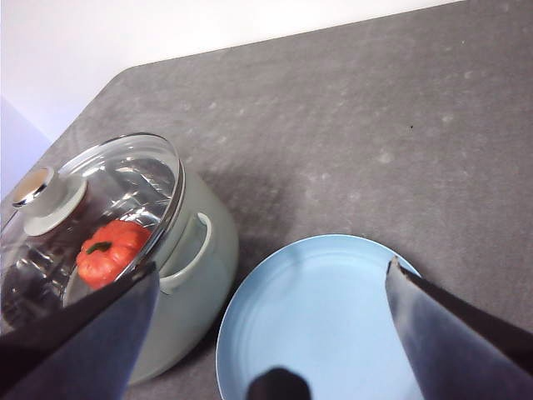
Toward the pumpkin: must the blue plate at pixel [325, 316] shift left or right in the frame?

left

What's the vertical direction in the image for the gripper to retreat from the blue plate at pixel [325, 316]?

up

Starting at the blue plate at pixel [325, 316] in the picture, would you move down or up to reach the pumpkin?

up

